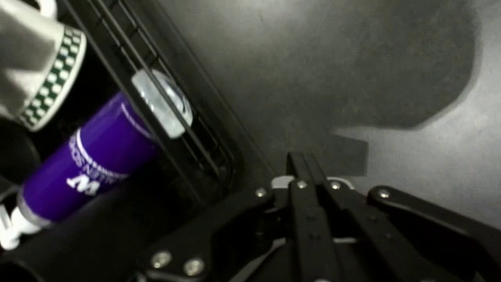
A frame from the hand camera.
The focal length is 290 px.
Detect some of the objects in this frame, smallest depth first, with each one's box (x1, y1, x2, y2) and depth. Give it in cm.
- purple bottle: [0, 70, 193, 249]; 18.1 cm
- white checkered mug: [0, 0, 87, 131]; 18.8 cm
- black cup: [0, 120, 41, 184]; 25.2 cm

